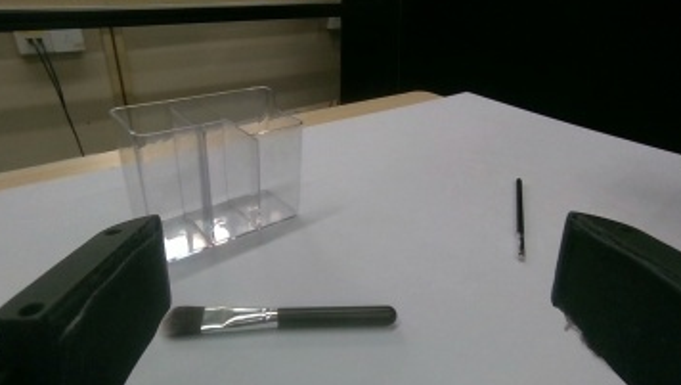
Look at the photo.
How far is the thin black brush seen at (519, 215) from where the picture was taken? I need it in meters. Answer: The thin black brush seen at (519, 215) sits about 0.390 m away.
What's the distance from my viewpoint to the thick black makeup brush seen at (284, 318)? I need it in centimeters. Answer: It's 25.2 cm away.
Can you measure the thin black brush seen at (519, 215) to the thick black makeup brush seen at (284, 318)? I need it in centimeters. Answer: Somewhere around 24.8 cm.
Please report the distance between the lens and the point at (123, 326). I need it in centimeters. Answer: The camera is 6.9 cm from the point at (123, 326).
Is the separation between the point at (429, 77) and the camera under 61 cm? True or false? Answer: false
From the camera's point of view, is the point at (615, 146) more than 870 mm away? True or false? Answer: false
